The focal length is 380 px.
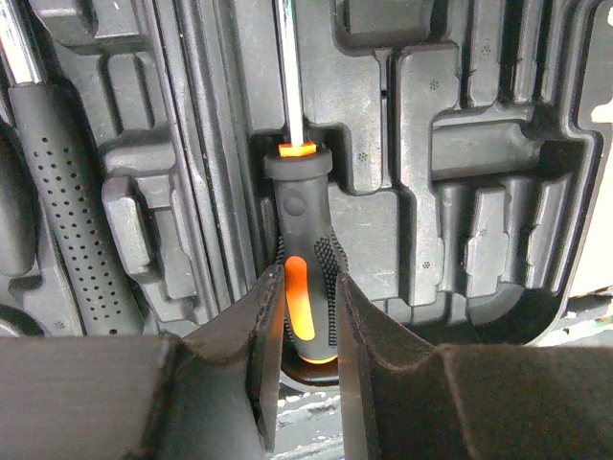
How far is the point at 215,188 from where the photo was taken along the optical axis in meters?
0.13

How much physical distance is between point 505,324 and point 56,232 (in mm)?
206

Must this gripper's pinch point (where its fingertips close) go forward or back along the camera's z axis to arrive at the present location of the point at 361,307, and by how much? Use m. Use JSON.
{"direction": "back", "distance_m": 0.046}

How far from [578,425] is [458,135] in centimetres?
14.3

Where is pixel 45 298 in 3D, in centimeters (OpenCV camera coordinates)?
(-10.9, 2.7, 15.1)

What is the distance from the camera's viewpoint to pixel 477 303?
190 mm

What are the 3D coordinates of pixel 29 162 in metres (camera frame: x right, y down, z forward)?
(-0.100, -0.025, 0.131)

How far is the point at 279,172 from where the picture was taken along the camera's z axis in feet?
0.44

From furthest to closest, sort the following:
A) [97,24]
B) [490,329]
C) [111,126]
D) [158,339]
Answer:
[490,329] > [111,126] > [97,24] > [158,339]

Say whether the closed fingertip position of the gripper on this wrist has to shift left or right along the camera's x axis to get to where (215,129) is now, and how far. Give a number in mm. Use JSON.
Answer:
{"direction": "left", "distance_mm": 32}

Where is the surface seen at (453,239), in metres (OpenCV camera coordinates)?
(0.062, 0.002, 0.165)

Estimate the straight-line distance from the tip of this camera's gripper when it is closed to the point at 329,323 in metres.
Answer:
0.02

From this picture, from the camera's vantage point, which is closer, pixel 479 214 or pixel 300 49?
pixel 300 49

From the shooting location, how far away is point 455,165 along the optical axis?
0.530 ft

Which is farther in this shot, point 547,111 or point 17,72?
point 547,111

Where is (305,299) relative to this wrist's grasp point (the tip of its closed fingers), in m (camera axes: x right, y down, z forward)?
(-0.002, 0.008, 0.001)

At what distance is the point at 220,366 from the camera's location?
47 mm

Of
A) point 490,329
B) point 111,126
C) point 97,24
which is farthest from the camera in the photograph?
point 490,329

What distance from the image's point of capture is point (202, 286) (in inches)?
5.91

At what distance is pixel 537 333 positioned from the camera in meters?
0.18

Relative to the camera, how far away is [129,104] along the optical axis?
0.467 ft

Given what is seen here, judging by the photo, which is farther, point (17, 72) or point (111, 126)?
point (111, 126)

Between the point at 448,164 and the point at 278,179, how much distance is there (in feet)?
0.25

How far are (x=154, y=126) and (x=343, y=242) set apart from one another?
90mm

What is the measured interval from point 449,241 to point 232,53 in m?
0.12

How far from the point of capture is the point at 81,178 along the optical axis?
13.6 centimetres
